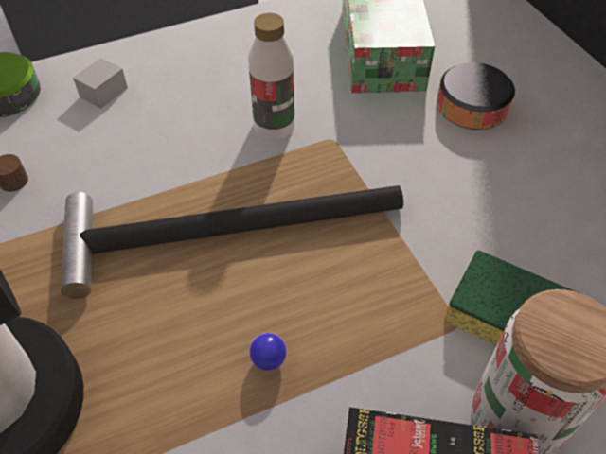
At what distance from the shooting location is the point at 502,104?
726mm

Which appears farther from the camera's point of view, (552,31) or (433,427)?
(552,31)

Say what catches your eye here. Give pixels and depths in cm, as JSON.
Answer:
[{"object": "block", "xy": [100, 82], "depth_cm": 75.8}, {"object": "jar", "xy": [545, 369], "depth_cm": 41.4}]

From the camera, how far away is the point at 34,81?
2.531 ft

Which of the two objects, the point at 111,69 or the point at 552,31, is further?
the point at 552,31

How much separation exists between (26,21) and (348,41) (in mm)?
1330

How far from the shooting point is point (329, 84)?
31.50 inches

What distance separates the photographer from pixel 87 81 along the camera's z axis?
0.76 meters

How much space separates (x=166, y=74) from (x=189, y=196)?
0.681ft

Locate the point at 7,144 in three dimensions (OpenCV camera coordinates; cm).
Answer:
(-33.4, -9.3, 73.9)

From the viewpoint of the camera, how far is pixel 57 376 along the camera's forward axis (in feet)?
1.72

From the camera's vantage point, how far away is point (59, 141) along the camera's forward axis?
74.1 centimetres

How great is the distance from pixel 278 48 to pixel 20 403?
1.313 feet

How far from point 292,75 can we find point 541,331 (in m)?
0.38

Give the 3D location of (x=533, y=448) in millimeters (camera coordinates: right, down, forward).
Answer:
(157, 152, 447)

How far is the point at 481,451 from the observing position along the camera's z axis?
0.45 metres

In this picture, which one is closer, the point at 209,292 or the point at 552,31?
the point at 209,292

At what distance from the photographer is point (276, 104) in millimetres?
702
